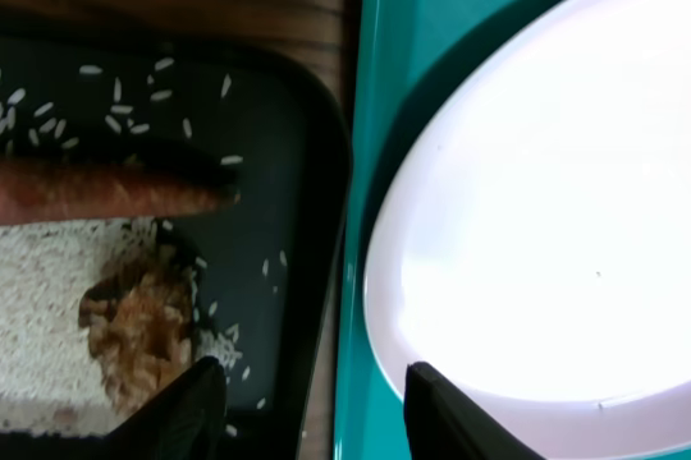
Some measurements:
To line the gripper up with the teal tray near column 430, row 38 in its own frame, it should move 1.3 in right and 2.7 in up.
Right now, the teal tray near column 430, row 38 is 3.8 in from the gripper tips.
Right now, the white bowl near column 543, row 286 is 4.1 in from the gripper tips.
